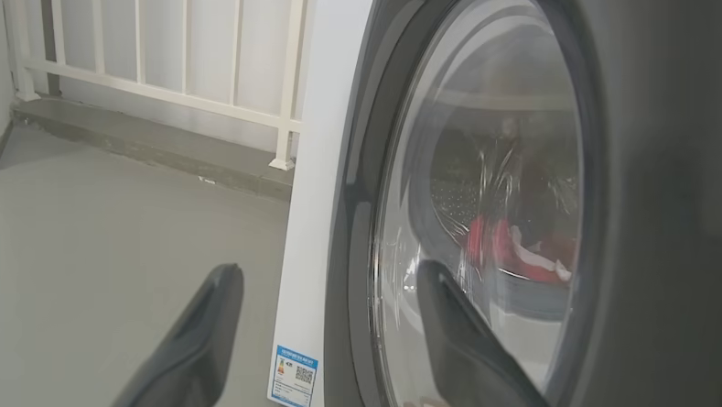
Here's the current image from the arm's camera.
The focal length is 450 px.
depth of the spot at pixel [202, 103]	139cm
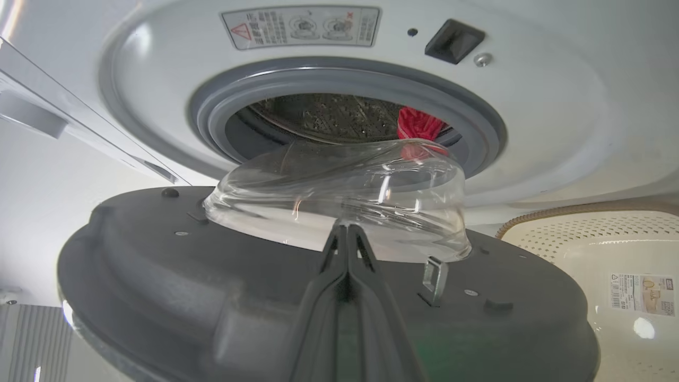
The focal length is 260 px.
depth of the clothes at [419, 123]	39cm
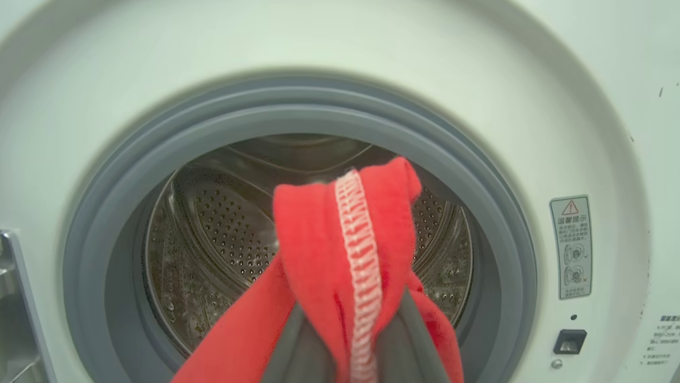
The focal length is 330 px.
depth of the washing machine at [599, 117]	18cm
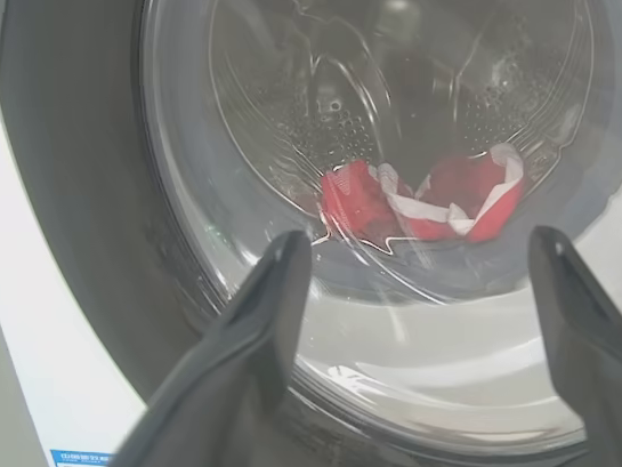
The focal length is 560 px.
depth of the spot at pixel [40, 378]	50cm
